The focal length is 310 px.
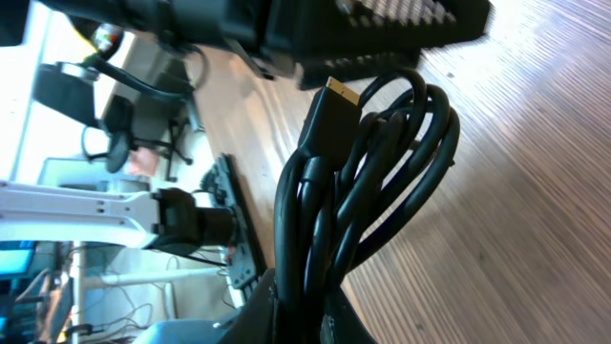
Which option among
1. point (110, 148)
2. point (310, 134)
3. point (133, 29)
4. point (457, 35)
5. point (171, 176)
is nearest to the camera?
point (310, 134)

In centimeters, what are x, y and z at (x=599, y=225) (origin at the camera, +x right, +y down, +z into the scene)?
(21.9, 4.0, 22.7)

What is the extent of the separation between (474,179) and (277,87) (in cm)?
34.6

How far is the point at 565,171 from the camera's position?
244 mm

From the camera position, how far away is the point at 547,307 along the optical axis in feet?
0.790

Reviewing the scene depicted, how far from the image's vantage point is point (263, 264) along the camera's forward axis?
1.590 ft

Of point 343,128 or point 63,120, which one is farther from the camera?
point 63,120

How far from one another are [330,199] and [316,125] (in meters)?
0.024

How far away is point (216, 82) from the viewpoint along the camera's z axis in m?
0.684

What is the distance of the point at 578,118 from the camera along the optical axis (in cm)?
24.3

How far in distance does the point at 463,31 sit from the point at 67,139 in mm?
3382

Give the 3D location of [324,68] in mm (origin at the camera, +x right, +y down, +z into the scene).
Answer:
(13, -63, 190)

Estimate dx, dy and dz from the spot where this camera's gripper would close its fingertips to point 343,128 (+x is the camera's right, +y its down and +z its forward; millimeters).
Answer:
(13, -49, 6)

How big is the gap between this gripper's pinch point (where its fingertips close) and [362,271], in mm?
287

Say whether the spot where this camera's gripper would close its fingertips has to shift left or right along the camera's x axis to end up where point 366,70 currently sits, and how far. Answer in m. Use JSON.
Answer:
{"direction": "right", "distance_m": 0.039}

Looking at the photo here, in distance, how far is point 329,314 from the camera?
2.60 inches

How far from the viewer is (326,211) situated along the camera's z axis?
94mm

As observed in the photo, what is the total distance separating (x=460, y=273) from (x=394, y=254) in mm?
68

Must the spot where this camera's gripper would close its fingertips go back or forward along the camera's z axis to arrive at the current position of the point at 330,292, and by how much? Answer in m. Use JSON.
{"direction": "back", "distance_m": 0.019}

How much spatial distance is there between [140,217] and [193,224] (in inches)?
3.00

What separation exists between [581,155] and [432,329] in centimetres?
19.8

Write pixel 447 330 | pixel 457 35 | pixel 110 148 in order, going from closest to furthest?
pixel 457 35 < pixel 447 330 < pixel 110 148

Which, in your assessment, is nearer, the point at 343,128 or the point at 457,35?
the point at 343,128

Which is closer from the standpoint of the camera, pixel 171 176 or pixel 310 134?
pixel 310 134

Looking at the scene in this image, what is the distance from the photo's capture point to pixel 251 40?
0.120 m

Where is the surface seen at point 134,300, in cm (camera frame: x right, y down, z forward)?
(-130.7, 100.6, 238.6)

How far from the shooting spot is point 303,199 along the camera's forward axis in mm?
94
